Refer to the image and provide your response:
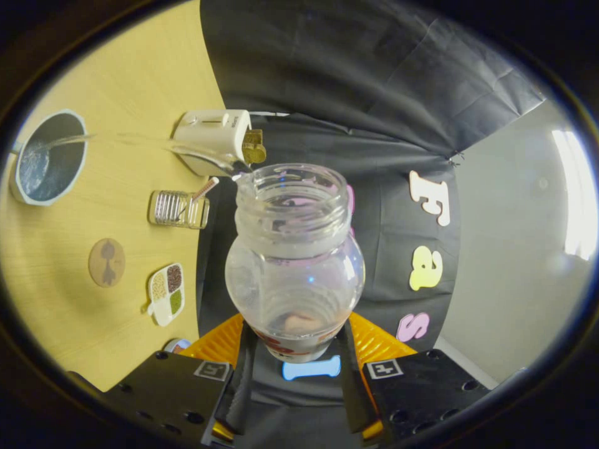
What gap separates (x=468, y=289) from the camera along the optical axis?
2.891 feet

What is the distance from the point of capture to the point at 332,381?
64.4 centimetres

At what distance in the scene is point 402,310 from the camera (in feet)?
2.60

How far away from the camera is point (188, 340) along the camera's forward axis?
0.44 m

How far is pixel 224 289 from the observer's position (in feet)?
2.33

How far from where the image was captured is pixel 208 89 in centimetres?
43.8

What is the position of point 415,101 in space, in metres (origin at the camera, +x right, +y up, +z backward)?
(0.512, 0.640, -0.639)

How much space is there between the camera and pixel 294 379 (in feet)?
2.04

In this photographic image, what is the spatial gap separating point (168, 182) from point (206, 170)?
13.2cm

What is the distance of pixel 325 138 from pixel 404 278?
87.7 centimetres

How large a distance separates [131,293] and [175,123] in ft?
1.40

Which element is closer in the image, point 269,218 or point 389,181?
point 269,218

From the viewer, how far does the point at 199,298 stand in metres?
0.68

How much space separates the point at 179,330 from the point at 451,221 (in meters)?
1.40

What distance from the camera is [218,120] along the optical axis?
37.0 centimetres

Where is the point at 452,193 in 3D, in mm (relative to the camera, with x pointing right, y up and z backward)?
(984, 246, -1037)

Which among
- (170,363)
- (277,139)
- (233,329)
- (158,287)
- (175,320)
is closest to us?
(170,363)

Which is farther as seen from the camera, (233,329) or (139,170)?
(139,170)

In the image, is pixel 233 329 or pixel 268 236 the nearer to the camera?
pixel 268 236

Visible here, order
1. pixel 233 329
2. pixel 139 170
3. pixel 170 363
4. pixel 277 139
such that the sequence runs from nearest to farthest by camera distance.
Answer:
1. pixel 170 363
2. pixel 233 329
3. pixel 139 170
4. pixel 277 139

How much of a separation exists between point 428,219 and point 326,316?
1.09 meters

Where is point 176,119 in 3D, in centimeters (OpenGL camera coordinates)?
(-28.8, 28.7, -35.4)

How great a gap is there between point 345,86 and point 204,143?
651 millimetres
